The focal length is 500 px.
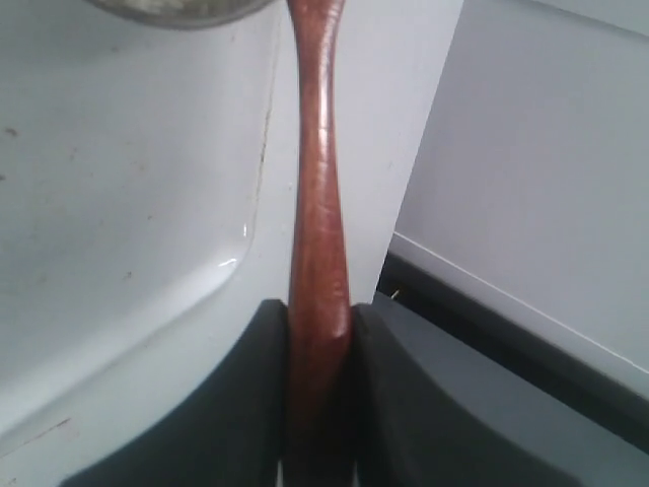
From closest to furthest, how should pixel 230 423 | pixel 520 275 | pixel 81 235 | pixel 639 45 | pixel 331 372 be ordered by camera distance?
pixel 230 423
pixel 331 372
pixel 81 235
pixel 639 45
pixel 520 275

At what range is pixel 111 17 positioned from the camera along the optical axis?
7.21 inches

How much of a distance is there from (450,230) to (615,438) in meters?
0.437

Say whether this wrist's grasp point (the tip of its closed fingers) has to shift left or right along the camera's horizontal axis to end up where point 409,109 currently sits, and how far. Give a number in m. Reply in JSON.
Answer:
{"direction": "right", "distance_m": 0.080}

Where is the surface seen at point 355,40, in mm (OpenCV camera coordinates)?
(22, -121, 335)

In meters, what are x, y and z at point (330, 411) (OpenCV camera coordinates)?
(0.001, 0.037, 0.097)

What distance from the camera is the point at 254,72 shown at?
0.262 m

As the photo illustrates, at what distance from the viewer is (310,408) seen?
0.097m

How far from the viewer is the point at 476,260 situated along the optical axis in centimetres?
88.1

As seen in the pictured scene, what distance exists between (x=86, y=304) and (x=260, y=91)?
137 millimetres

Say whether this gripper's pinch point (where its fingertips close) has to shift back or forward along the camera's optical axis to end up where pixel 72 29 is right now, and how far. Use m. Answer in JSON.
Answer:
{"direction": "forward", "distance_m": 0.053}

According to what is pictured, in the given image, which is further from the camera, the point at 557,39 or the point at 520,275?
the point at 520,275

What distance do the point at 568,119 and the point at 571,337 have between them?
14.58 inches

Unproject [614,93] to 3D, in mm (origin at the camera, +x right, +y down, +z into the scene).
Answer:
(382, -167, 664)

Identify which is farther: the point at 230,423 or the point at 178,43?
the point at 178,43

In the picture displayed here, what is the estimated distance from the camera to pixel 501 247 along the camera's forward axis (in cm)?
84.4

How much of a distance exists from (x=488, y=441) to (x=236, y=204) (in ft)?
0.798

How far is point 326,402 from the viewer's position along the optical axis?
97 mm

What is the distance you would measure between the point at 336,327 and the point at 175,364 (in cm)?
23.5

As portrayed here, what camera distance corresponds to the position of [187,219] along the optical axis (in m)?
0.262

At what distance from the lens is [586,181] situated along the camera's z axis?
728mm

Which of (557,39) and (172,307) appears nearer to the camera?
(172,307)

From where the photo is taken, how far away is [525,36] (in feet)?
2.272

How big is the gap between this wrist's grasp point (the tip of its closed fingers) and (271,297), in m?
0.266

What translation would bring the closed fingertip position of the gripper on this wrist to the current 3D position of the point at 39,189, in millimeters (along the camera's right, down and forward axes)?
(-104, -44, 66)

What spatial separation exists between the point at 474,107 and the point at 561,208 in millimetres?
203

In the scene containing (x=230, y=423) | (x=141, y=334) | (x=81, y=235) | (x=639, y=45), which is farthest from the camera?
(x=639, y=45)
